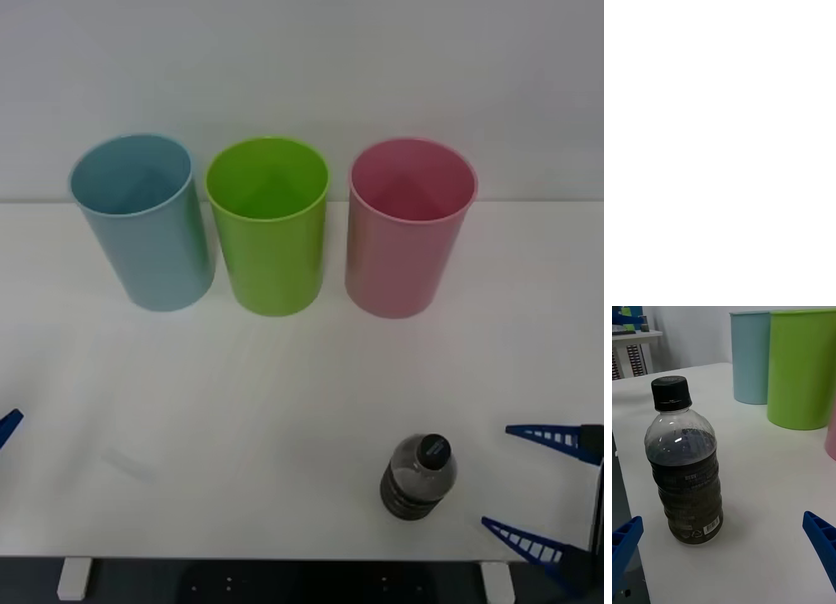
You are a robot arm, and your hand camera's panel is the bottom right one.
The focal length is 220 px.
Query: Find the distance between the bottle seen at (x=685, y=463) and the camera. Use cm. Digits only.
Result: 18.6
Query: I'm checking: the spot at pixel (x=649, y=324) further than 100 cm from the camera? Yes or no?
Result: yes
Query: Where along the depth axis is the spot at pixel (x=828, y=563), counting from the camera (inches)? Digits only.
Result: 4.3
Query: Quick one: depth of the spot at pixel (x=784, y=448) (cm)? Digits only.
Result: 41.8
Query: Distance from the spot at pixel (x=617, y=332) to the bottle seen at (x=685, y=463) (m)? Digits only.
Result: 1.761
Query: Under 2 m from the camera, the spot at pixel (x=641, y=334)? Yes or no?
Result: yes
